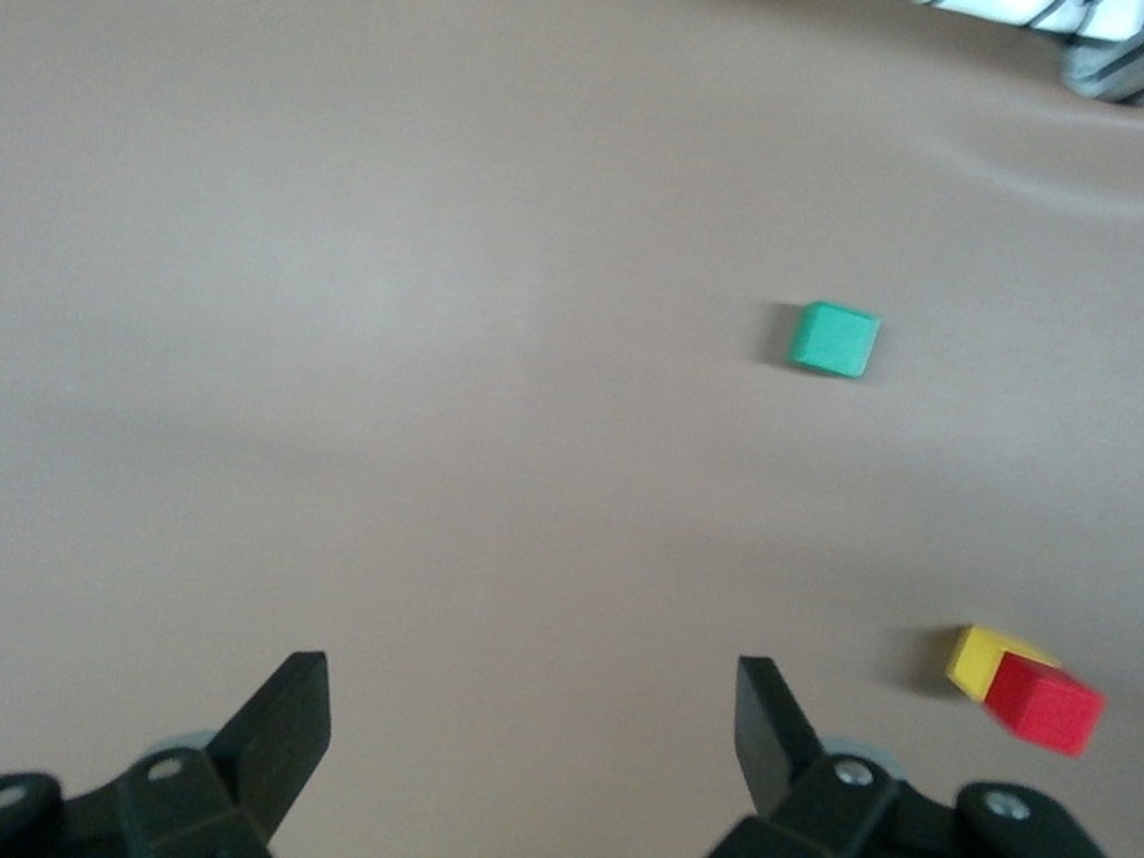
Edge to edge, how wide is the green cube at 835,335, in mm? 56
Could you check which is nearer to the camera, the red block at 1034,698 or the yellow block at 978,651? red block
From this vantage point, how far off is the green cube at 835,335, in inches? 20.9
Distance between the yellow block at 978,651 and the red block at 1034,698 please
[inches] 3.0
